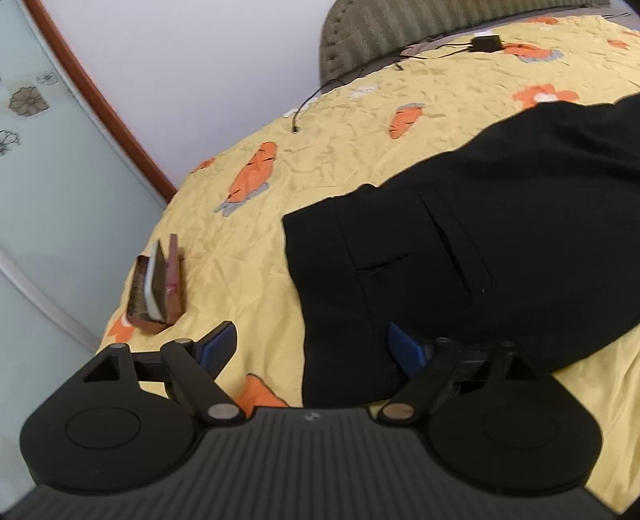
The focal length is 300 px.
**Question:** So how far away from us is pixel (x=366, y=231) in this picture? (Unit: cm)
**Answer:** 18.7 centimeters or so.

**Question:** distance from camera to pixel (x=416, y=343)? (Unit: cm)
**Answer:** Roughly 11.0 centimeters.

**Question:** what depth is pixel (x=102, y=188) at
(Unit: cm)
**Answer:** About 80.8 centimeters from the camera.

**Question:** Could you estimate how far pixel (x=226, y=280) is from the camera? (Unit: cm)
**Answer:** 28.3 centimeters, roughly.

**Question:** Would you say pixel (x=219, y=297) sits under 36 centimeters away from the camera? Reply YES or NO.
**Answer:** YES

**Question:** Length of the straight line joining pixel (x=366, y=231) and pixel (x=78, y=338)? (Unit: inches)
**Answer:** Somewhere around 26.3 inches.

